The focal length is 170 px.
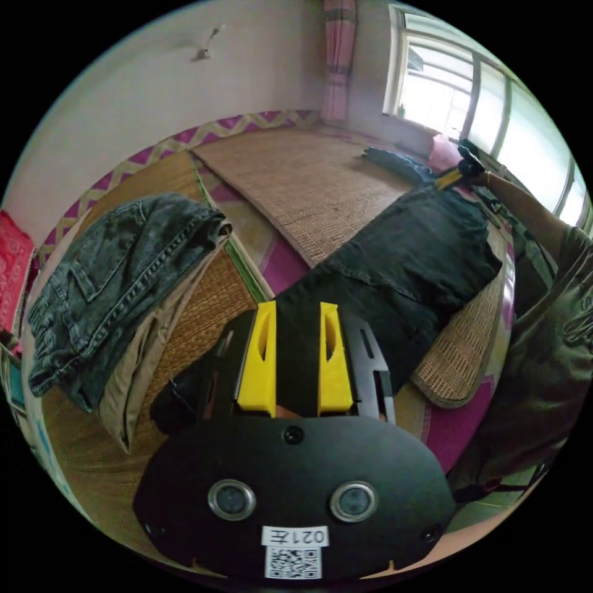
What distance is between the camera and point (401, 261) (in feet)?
1.06

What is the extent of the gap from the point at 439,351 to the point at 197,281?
429 mm

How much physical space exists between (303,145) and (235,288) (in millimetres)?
1057

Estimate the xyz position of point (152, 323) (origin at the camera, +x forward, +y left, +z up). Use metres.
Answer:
(0.214, 0.229, -0.034)

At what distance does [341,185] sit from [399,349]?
0.52 metres

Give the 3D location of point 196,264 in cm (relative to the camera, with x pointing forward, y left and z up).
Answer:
(26.1, 17.2, 6.2)

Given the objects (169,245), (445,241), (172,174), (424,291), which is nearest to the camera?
(169,245)

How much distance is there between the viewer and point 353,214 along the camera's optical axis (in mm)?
404

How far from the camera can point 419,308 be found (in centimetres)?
27.0

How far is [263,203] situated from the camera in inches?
16.23

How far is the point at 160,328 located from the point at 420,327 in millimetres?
420

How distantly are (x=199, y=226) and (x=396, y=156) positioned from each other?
889 mm

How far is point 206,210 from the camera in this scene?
23.7cm

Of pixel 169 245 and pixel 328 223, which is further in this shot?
pixel 328 223

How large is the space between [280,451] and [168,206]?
344 mm

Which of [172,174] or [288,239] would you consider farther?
[172,174]

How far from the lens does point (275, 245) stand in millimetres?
349

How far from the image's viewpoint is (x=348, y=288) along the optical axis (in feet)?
0.92

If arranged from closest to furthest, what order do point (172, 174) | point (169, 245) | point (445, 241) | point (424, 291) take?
point (169, 245), point (424, 291), point (445, 241), point (172, 174)

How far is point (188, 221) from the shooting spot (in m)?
0.22

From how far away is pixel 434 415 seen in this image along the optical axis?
19.7cm

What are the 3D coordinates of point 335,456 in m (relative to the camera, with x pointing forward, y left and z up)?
(0.040, -0.011, -0.047)

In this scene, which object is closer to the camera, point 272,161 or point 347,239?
point 347,239
